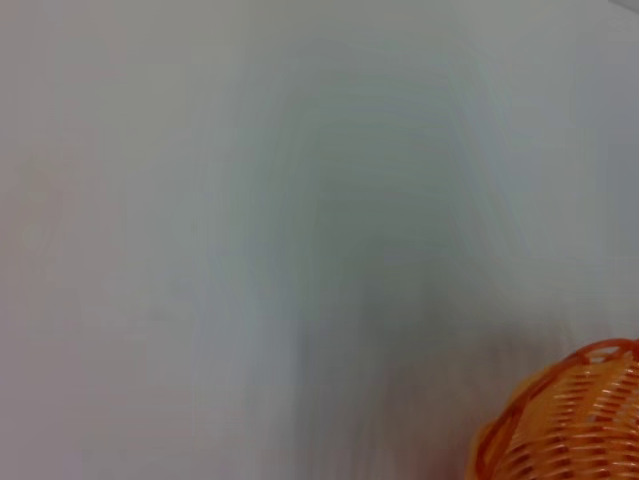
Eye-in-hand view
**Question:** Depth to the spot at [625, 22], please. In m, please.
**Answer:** 0.393

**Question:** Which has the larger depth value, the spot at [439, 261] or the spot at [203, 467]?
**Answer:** spot at [439, 261]

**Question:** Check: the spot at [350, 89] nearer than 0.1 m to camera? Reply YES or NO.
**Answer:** NO.

